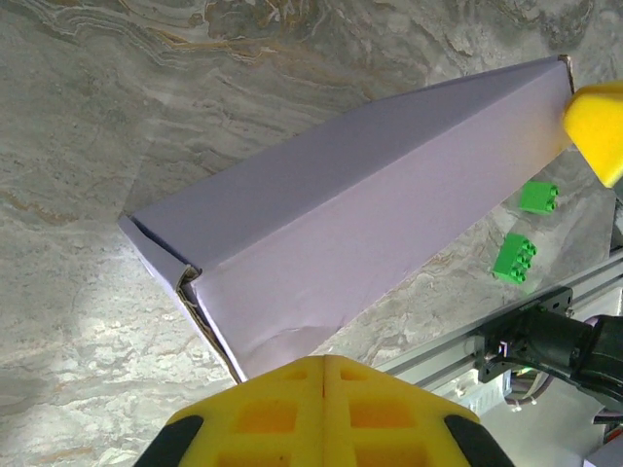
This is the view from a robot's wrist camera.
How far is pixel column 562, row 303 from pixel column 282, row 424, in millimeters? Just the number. 561
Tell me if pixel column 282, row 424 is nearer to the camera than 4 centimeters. Nope.
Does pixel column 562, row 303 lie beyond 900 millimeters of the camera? Nope.
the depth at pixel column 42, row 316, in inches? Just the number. 7.9
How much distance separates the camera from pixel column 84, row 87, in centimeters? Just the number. 19.5
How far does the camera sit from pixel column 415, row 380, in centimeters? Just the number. 38.2
